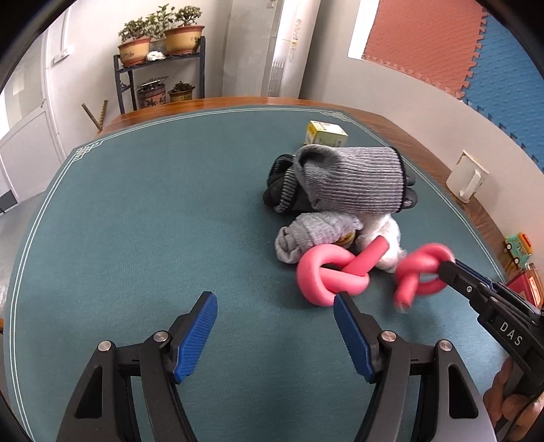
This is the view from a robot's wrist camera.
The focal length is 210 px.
[request] If I'm looking through this camera, how far away is the grey rolled sock near column 316, row 231 (cm)? Return JSON.
[reply] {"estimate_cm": 15.4}
[request] What distance is the spot at column 249, row 180 from the camera at (cm)? Return JSON.
[reply] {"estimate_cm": 24.5}
[request] Nearer to camera: the yellow box near column 326, row 134, or the grey ribbed beanie near column 354, row 180? Return JSON.
[reply] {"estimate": "grey ribbed beanie"}
[request] Looking from the camera, how much further away is the spot at column 129, row 218 than the spot at column 240, row 316 (cm)? Return JSON.
[reply] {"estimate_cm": 4.4}
[request] is the spot at column 279, row 269 behind the spot at column 240, row 303 depth-wise
Return JSON.
[reply] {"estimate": true}
[request] What depth does the camera see the spot at column 380, row 192 at (cm)? Return JSON.
[reply] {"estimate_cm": 14.6}
[request] how far is it the spot at column 240, row 316 to the grey rolled sock near column 316, row 231
Use cm. Return JSON.
[reply] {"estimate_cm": 8.4}
